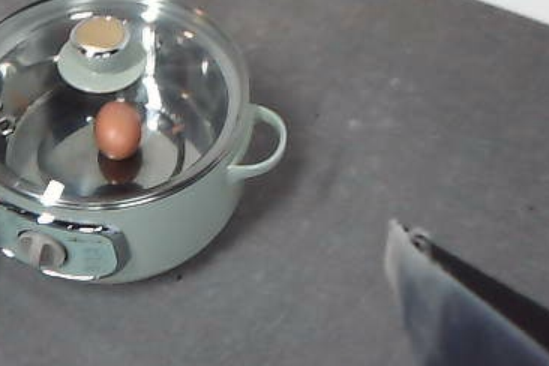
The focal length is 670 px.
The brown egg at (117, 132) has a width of 39 mm.
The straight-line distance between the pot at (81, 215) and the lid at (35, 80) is 178 mm.
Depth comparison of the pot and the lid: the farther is the lid.
